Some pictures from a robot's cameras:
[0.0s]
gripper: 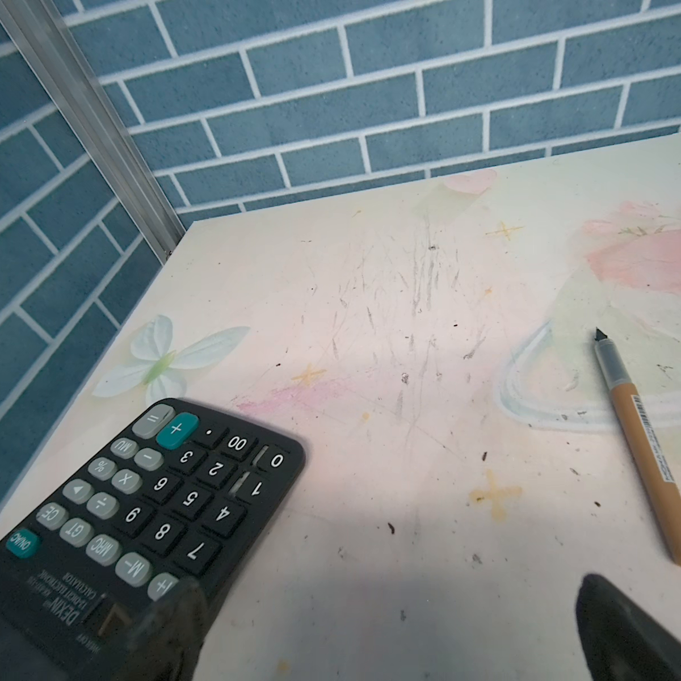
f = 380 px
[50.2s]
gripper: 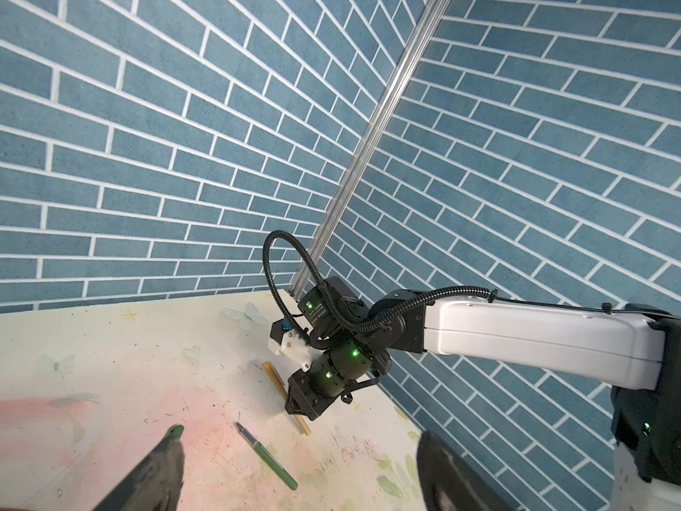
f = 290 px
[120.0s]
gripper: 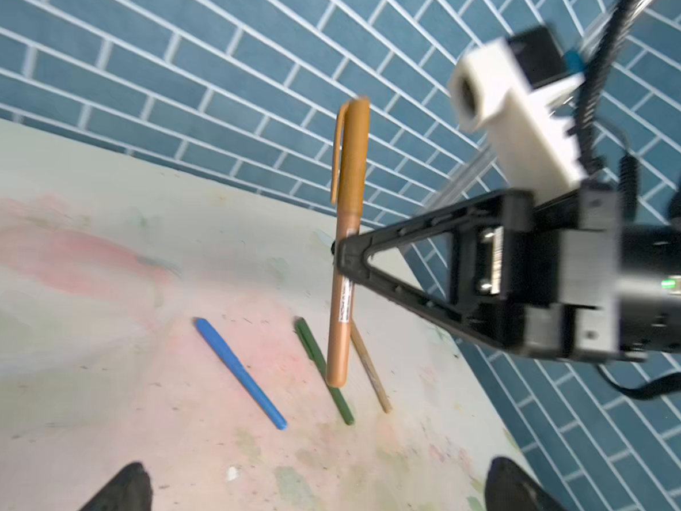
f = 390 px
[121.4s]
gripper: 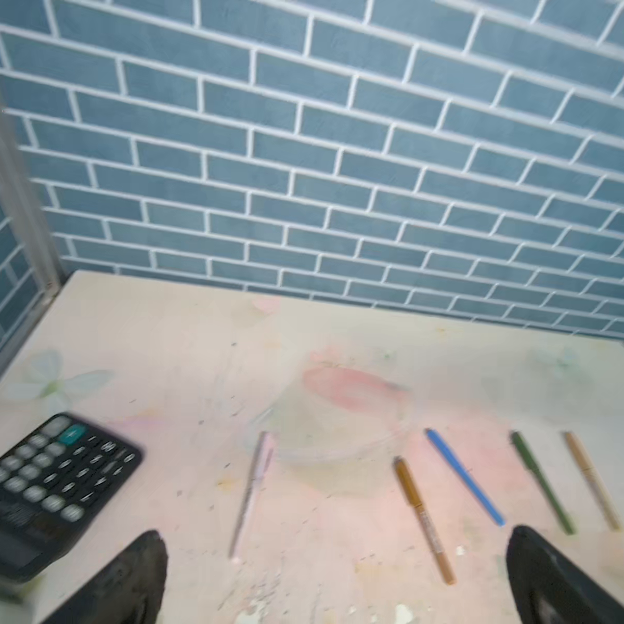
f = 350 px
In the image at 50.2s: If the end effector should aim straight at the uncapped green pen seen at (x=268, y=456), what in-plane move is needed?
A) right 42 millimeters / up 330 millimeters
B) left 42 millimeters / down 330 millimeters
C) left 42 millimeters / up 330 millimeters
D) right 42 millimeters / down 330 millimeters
B

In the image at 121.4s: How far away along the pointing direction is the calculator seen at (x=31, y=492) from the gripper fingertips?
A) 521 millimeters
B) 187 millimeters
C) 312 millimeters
B

